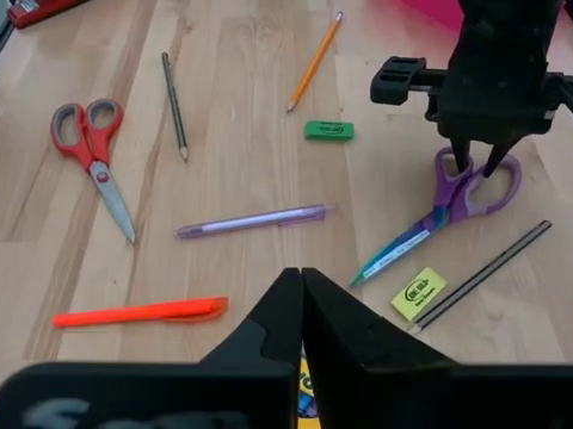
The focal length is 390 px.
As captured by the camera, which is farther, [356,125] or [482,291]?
[356,125]

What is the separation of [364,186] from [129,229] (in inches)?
8.52

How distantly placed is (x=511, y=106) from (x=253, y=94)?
0.258 meters

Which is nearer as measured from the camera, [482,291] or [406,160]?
[482,291]

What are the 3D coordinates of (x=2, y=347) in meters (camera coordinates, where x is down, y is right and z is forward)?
(0.102, -0.217, 0.279)

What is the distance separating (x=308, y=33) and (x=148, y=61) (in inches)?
7.86

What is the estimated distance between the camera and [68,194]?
352mm

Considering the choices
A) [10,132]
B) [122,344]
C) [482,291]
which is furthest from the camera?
[10,132]

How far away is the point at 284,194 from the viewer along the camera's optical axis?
35.8cm

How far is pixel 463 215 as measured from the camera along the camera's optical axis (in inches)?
13.59

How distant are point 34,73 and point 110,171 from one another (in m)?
0.196

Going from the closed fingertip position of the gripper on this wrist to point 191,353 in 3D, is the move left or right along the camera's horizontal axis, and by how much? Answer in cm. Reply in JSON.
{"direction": "left", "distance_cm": 7.4}

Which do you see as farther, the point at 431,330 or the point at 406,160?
the point at 406,160

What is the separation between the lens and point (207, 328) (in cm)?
29.2

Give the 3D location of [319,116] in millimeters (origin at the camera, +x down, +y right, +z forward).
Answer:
(-103, 34, 410)

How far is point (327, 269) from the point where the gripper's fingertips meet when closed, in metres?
0.215

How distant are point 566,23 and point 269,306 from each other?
60.3 cm

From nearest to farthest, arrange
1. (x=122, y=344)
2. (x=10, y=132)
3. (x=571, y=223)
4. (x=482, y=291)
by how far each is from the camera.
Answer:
(x=122, y=344) < (x=482, y=291) < (x=571, y=223) < (x=10, y=132)

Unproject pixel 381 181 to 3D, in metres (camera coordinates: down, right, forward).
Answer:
(-0.031, 0.088, 0.368)

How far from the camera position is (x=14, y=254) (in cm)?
32.0

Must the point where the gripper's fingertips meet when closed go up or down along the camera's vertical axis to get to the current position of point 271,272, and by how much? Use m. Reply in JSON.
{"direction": "down", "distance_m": 0.029}

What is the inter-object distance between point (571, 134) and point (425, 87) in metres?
0.188

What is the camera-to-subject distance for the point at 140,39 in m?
0.476

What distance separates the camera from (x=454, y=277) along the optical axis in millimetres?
320

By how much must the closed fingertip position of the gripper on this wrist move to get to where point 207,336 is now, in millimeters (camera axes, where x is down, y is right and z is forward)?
(74, -63, 180)

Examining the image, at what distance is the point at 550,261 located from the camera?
329mm

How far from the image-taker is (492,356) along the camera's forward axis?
28.8 centimetres
